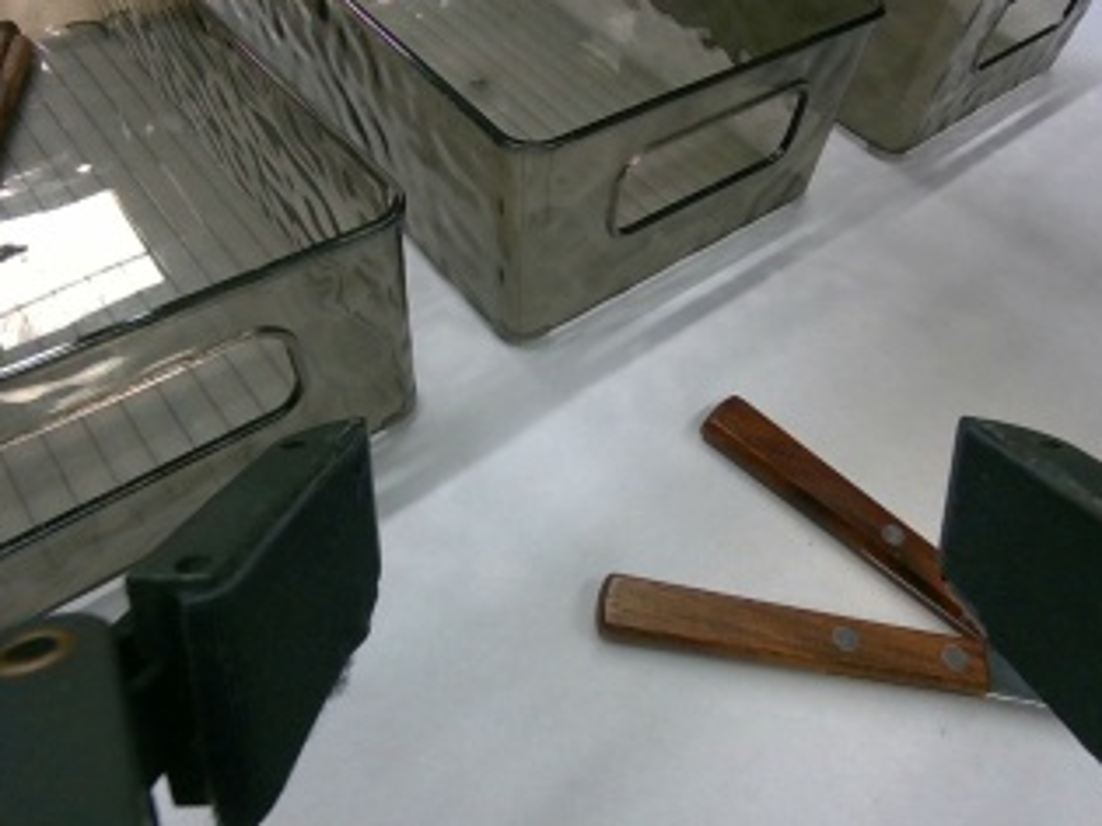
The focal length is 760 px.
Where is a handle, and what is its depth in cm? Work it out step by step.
Position in the image: (648, 610)
Endpoints: (601, 604), (984, 668)
Size in pixels = sqrt((984 - 601)^2 + (668 - 604)^2) = 388 px
Real size ≈ 9.6 cm
Depth = focal length * real size / size in pixels = 760 * 9.6 / 388 = 18.8 cm
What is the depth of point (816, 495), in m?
0.212
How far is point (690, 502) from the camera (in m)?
0.217
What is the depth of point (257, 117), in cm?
21.6
